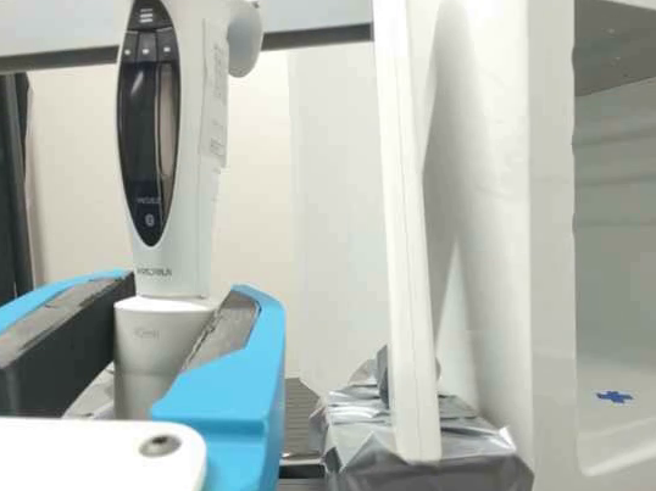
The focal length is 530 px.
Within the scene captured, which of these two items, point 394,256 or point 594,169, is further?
point 594,169

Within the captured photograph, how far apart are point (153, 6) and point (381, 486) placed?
22.0cm

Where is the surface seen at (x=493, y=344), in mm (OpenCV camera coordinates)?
(95, 57, 306)

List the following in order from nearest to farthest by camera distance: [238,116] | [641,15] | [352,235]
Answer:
[641,15] → [352,235] → [238,116]

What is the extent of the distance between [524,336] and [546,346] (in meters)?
0.01

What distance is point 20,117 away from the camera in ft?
3.73

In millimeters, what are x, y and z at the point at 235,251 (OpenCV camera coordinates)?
(-195, 13, 1124)

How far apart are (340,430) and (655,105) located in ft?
1.48

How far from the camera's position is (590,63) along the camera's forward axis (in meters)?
0.46

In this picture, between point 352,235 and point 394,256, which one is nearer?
point 394,256

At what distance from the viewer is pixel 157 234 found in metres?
0.12

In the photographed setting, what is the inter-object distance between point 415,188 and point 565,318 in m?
0.11

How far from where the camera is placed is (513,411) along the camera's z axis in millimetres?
293

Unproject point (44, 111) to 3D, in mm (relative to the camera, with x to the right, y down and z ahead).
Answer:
(-603, -286, 1152)

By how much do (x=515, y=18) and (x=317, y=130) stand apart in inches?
10.67

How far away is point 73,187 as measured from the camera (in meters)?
1.15

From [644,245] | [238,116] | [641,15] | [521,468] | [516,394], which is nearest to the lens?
[521,468]

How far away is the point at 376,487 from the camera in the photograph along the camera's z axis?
24.8 centimetres

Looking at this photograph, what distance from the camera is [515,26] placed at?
28.0 cm

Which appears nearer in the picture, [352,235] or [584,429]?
[584,429]

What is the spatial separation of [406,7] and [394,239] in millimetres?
129

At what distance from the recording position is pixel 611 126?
1.825 ft

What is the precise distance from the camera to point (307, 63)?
1.773 feet
